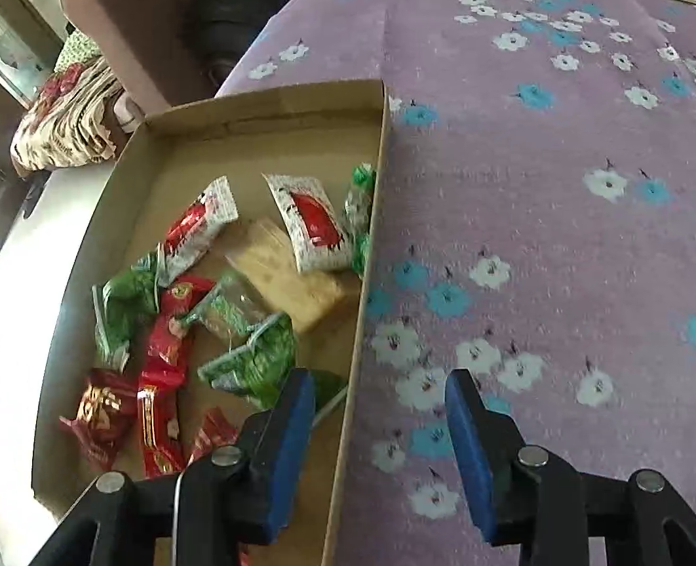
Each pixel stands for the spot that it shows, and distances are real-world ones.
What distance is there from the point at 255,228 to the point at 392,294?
0.302 feet

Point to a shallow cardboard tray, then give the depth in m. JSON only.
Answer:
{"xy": [253, 99], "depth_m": 0.254}

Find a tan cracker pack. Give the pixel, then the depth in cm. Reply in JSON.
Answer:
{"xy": [291, 277], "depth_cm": 21.6}

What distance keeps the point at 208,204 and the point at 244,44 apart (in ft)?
3.574

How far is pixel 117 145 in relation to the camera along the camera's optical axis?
134.3cm

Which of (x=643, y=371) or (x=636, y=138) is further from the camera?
(x=636, y=138)

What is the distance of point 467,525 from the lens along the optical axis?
0.153 metres

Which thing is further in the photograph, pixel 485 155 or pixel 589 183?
pixel 485 155

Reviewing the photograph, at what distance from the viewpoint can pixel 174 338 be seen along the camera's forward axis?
20.9 cm

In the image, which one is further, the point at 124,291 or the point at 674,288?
the point at 124,291

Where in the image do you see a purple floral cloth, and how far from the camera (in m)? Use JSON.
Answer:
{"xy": [580, 158], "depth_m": 0.206}

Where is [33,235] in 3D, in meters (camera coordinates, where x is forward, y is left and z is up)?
(1.798, 1.831, 0.256)

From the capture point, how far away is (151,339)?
0.212 meters

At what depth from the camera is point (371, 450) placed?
181 millimetres

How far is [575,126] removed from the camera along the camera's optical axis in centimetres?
21.5

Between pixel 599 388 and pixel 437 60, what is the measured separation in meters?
0.255

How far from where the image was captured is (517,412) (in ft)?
0.552

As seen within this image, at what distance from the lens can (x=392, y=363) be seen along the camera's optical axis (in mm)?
196

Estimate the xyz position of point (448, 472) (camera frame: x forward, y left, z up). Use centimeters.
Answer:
(16.7, -4.5, -8.7)

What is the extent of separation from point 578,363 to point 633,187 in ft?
0.373
